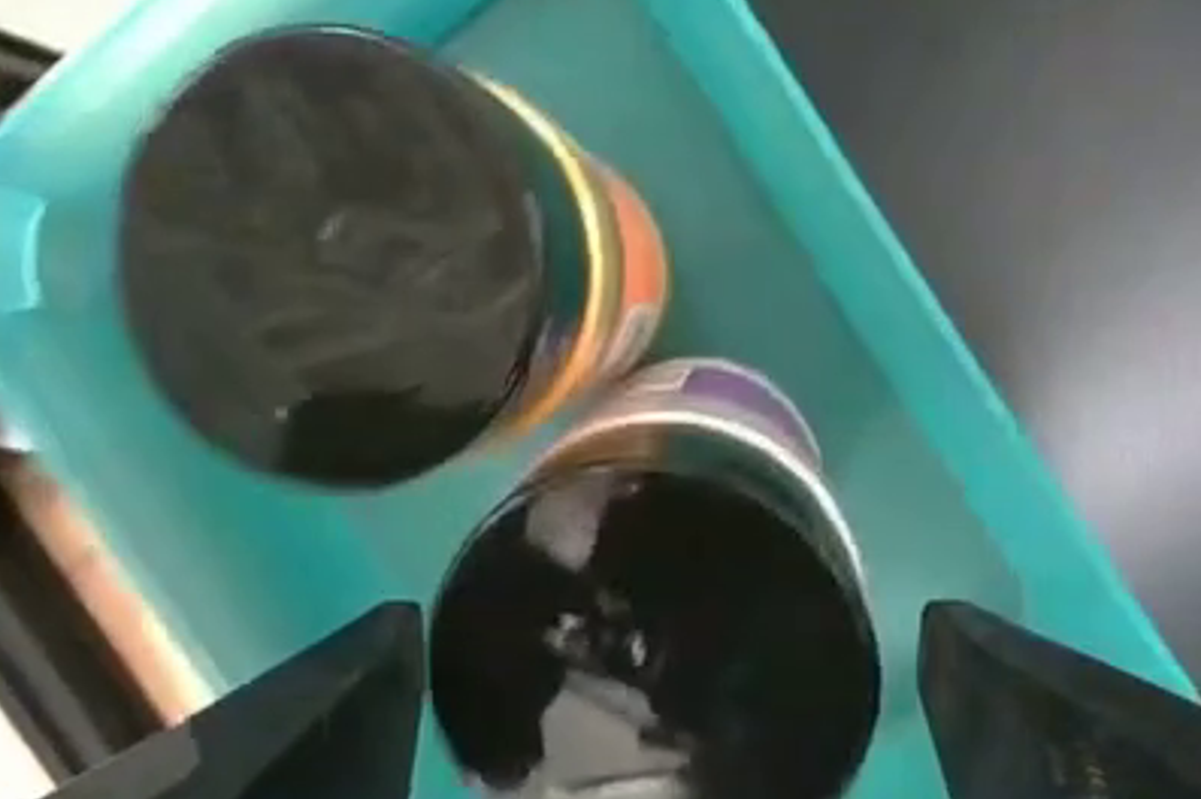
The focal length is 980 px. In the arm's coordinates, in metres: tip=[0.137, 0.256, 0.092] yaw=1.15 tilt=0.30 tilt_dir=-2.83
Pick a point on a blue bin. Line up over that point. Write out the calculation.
Blue bin: pixel (582, 4)
Where the gripper would land: (677, 639)
Error right in the picture ≈ -0.029 m
Error up in the picture ≈ 0.099 m
Picture right, in the arm's axes = (cos(yaw), sin(yaw)) = (cos(1.15), sin(1.15)) = (0.408, 0.913)
Picture up, in the arm's axes = (-sin(yaw), cos(yaw)) = (-0.913, 0.408)
Move = error right × picture right + error up × picture up = -0.029 × (0.408, 0.913) + 0.099 × (-0.913, 0.408) = (-0.102, 0.014) m
Target = tip + move = (0.137, 0.256) + (-0.102, 0.014) = (0.035, 0.270) m
Length of the move = √((-0.102)² + 0.014²) = 0.103 m
Already lined up (within 0.02 m)? 0.103 ≥ 0.02, so no
